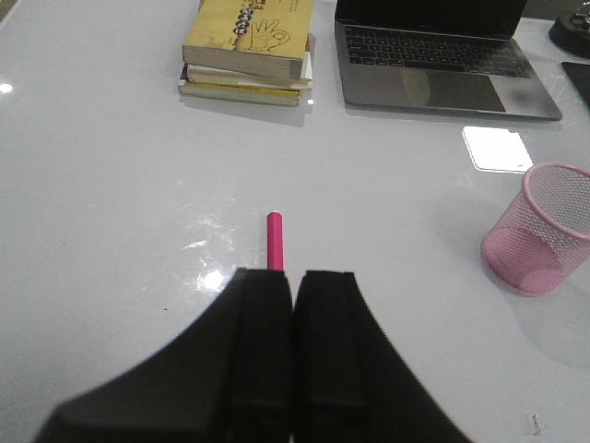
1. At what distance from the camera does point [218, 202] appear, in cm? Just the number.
47.0
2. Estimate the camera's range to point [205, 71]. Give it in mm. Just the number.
559
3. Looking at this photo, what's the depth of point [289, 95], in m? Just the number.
0.579
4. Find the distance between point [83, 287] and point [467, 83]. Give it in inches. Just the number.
21.9
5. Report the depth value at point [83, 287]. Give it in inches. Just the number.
15.4
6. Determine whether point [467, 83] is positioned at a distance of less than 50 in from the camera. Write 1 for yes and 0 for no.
1
